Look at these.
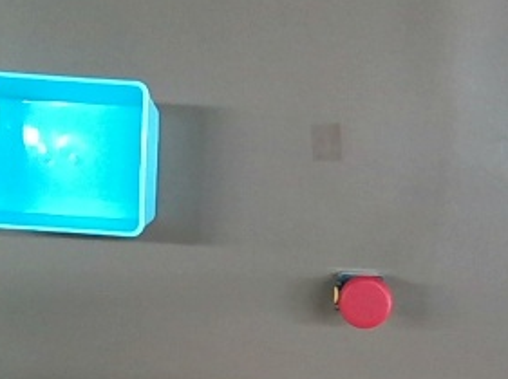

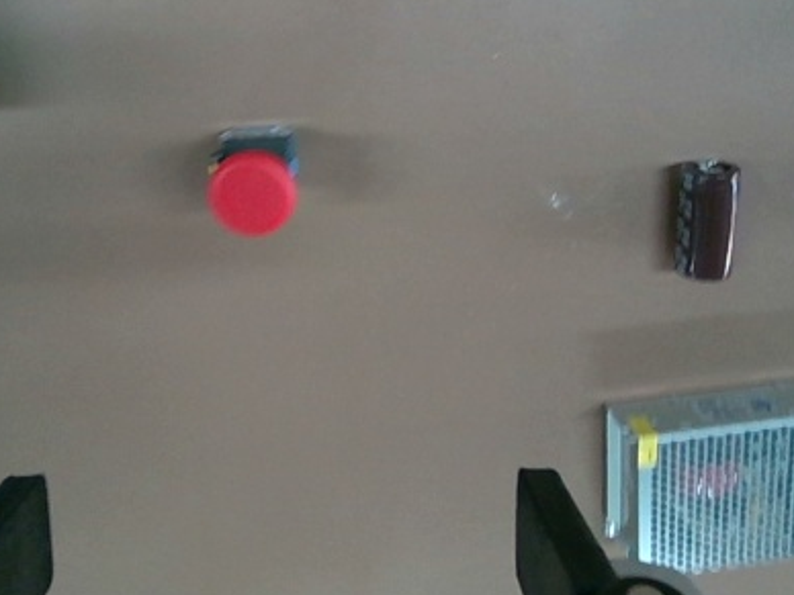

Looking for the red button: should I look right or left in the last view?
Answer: left
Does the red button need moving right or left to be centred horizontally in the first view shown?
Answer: left
